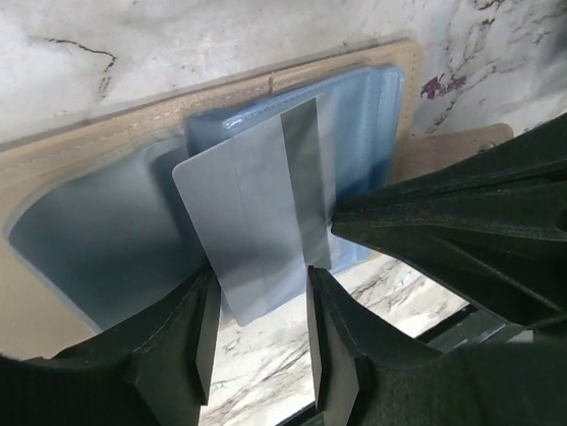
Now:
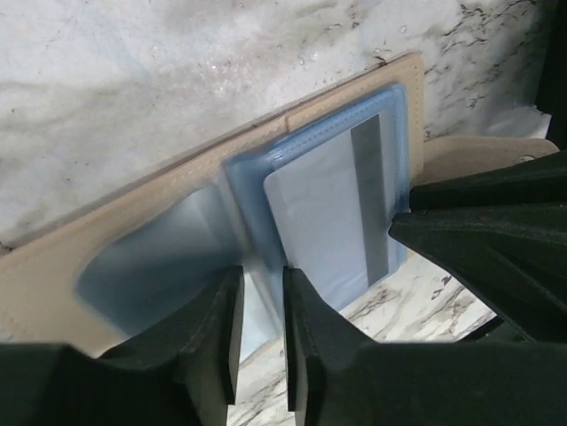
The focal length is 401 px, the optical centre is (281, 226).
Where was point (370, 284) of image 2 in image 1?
hidden
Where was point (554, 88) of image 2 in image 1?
out of view
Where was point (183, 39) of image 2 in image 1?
out of view
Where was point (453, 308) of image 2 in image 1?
hidden
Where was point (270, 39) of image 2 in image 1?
out of view
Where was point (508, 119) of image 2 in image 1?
[565, 60]
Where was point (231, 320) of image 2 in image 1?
on the gripper
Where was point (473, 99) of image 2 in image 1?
[539, 34]
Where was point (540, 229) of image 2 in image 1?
moved
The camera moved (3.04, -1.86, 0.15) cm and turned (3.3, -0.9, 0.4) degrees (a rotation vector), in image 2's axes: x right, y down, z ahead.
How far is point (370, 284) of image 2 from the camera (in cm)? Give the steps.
Same point in image 1: hidden, so can't triangulate
Depth by eye: about 18.9 cm
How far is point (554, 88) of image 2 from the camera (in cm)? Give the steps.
Same point in image 1: out of view, so can't triangulate
Depth by eye: about 18.1 cm
